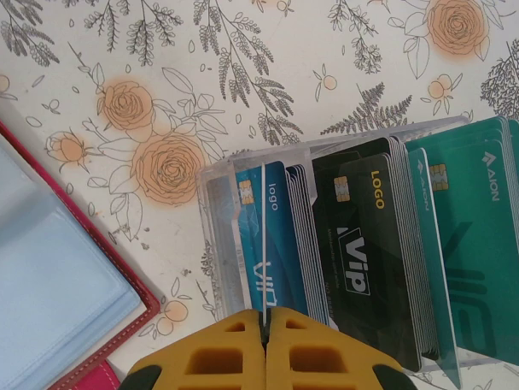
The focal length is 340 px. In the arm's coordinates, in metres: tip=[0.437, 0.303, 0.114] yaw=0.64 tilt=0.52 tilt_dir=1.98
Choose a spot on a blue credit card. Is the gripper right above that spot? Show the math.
Blue credit card: pixel (284, 275)
Where the gripper would land: (249, 288)
Error right in the picture ≈ 0.014 m
Error up in the picture ≈ 0.007 m
Picture right, in the arm's axes = (cos(yaw), sin(yaw)) = (cos(0.64), sin(0.64)) = (0.802, 0.597)
Picture up, in the arm's axes = (-sin(yaw), cos(yaw)) = (-0.597, 0.802)
Move = error right × picture right + error up × picture up = 0.014 × (0.802, 0.597) + 0.007 × (-0.597, 0.802) = (0.007, 0.014) m
New position = tip + move = (0.437, 0.303) + (0.007, 0.014) = (0.444, 0.317) m
Distance to move = √(0.007² + 0.014²) = 0.016 m
Lined up (within 0.02 m)? 0.016 < 0.02, so yes
